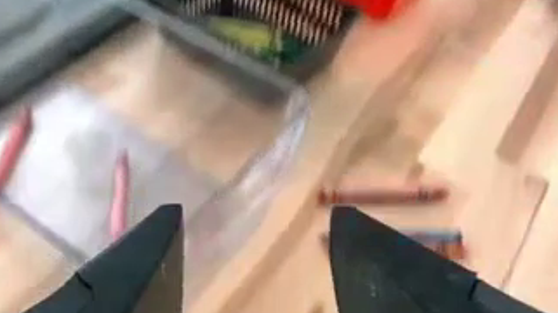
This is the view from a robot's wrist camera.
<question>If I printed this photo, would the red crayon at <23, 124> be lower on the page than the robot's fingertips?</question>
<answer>No.</answer>
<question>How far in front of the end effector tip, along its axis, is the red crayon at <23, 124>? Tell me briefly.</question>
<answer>Approximately 11.8 inches.</answer>
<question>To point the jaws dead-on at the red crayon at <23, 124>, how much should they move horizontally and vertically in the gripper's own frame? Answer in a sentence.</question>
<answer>You'd move 5.9 inches left and 3.2 inches down.</answer>
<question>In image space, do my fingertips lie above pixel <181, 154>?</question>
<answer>No.</answer>
